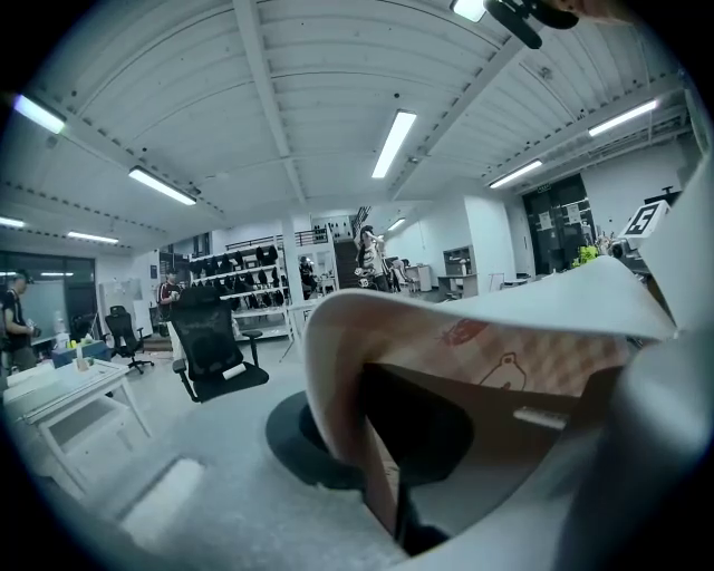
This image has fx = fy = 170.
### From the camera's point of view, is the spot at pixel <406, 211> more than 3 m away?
yes

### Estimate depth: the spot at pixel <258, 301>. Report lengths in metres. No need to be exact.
2.9 m

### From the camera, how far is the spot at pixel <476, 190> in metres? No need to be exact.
3.2 m

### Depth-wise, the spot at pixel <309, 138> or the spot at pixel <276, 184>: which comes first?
the spot at pixel <309, 138>

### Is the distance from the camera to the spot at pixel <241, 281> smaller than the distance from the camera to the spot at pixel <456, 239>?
yes

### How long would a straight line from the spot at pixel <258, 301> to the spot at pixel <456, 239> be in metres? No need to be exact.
4.4 m

